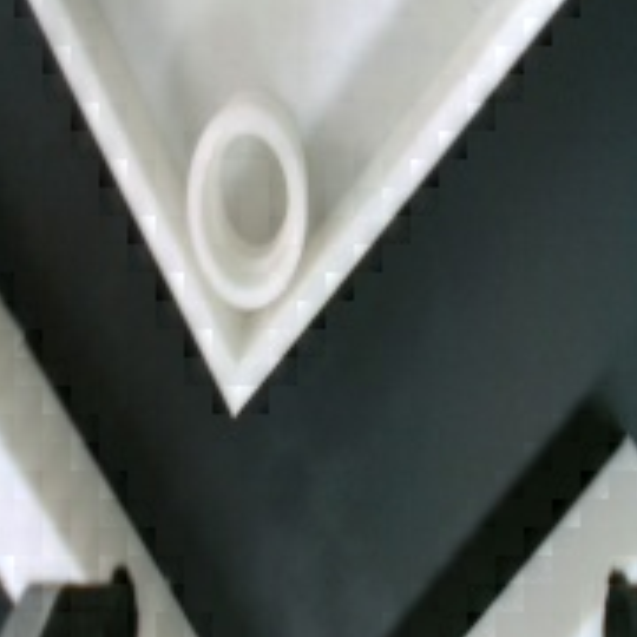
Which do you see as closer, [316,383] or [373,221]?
[373,221]

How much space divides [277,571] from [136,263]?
0.261ft

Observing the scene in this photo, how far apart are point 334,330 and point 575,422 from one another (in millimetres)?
89

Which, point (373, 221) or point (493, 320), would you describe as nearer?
point (373, 221)

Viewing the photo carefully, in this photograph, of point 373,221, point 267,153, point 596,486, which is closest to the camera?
point 373,221

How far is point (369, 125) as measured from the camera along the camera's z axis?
17.6 cm

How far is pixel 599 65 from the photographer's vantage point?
0.18 meters

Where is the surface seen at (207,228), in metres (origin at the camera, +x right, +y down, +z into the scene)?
(-0.031, -0.014, 0.156)

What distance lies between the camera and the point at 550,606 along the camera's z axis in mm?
189

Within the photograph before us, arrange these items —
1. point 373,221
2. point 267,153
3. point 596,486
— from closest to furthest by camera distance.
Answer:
point 373,221 < point 267,153 < point 596,486

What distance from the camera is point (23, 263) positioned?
0.19m

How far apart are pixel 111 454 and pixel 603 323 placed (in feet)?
0.57

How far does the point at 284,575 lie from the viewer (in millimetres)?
206

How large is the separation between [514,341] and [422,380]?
3.3cm

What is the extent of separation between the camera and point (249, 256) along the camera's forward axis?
17.2 centimetres

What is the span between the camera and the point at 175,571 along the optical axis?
0.20m

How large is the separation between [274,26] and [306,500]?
3.65 inches

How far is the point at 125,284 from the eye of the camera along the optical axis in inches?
7.39

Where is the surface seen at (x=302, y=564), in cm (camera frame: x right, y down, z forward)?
(-0.6, 5.1, 20.6)

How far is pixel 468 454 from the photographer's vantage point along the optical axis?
20.0 centimetres

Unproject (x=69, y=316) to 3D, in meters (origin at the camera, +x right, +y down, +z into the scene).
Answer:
(-0.083, 0.000, 0.189)

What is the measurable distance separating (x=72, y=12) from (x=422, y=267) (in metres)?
0.11

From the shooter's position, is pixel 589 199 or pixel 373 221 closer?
pixel 373 221
